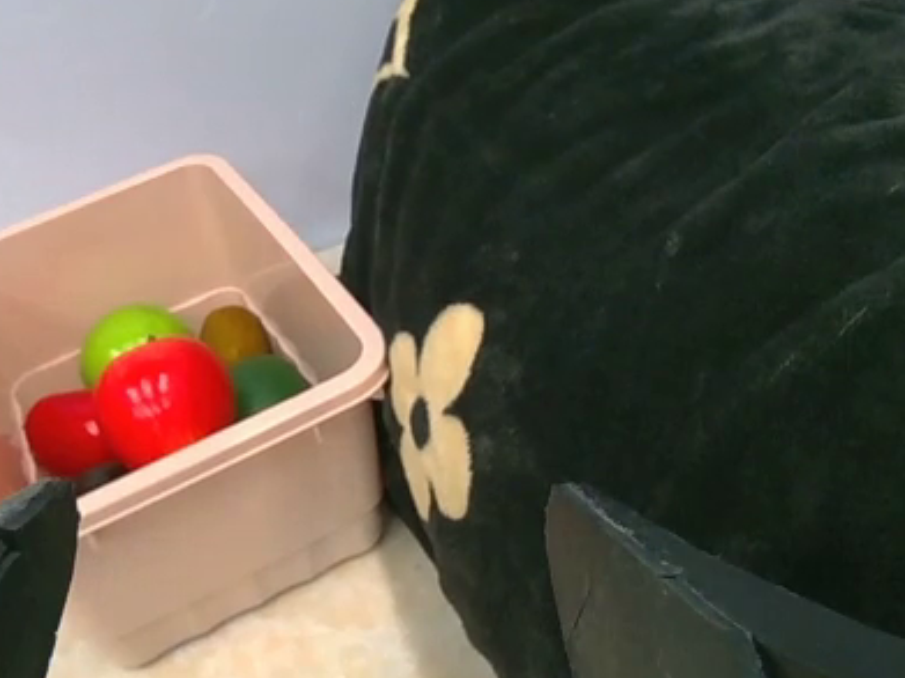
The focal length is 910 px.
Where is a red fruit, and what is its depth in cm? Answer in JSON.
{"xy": [167, 392], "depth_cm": 48.8}
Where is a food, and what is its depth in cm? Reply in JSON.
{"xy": [133, 325], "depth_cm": 60.1}
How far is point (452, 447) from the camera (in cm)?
34.2
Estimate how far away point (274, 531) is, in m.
0.459
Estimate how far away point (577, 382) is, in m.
0.279
